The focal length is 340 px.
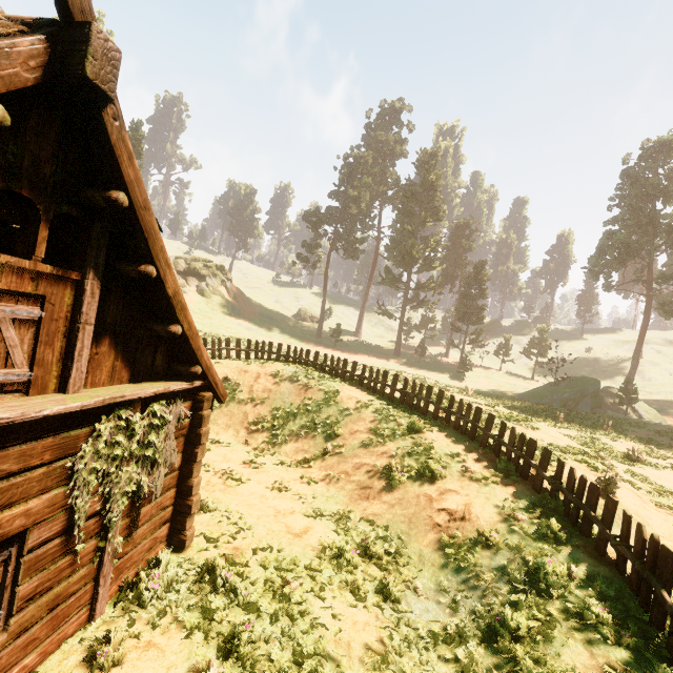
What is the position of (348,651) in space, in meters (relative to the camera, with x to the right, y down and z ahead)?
(0.20, 5.17, 5.52)

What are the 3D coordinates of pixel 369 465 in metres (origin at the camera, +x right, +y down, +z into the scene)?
(1.15, 4.47, 11.68)

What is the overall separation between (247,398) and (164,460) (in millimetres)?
9846

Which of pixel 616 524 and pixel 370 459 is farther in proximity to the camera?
pixel 370 459

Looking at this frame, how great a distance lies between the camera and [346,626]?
237 inches

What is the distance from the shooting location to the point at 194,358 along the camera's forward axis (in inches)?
263

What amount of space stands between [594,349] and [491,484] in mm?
73830

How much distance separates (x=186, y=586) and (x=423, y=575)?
16.5 feet

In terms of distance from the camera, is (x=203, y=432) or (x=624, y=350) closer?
(x=203, y=432)

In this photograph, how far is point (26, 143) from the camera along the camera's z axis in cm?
371

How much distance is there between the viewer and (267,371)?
17.9 meters

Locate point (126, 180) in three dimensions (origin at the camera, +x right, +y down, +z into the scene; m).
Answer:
(-2.72, -2.02, 4.36)

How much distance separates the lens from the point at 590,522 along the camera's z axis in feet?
25.2

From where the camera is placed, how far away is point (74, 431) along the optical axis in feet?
14.8

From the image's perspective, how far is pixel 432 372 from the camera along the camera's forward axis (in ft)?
150

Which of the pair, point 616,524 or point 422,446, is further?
point 422,446

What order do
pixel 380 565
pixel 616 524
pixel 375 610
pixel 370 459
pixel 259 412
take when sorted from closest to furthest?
pixel 375 610 < pixel 380 565 < pixel 616 524 < pixel 370 459 < pixel 259 412

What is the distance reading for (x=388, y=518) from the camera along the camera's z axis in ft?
31.1

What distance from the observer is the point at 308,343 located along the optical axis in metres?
47.4

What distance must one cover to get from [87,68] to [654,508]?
1510 centimetres

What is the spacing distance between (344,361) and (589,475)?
11.1m

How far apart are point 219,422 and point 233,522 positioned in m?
7.39

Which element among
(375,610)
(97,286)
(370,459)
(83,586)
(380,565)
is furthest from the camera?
(370,459)
